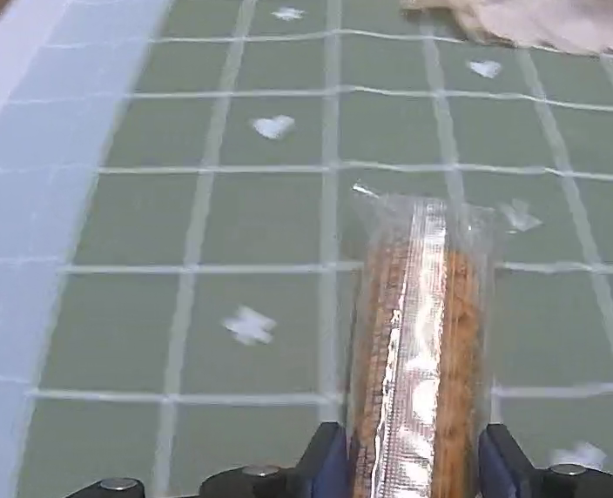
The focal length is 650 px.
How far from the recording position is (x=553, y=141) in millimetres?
262

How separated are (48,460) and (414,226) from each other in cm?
12.6

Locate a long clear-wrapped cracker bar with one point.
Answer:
(420,339)

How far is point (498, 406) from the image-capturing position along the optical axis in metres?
0.18

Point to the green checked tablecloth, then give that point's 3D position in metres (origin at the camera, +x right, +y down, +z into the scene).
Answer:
(198, 199), at (-0.041, -0.019, 0.244)

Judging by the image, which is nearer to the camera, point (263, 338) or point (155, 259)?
point (263, 338)

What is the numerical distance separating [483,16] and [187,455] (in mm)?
263

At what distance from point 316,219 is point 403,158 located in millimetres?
47

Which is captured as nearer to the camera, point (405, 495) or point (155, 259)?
point (405, 495)

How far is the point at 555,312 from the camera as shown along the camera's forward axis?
0.672 ft

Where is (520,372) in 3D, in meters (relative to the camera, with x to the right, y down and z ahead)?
(0.065, 0.038, 0.191)

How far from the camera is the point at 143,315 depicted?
0.691 feet

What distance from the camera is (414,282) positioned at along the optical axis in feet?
0.51

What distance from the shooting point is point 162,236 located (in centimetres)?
23.3

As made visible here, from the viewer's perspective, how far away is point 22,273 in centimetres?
22.5

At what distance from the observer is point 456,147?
0.849 ft

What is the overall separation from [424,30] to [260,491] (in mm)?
278

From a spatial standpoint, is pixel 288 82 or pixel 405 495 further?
pixel 288 82

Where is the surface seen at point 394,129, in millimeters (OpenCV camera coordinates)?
(36, -50, 267)
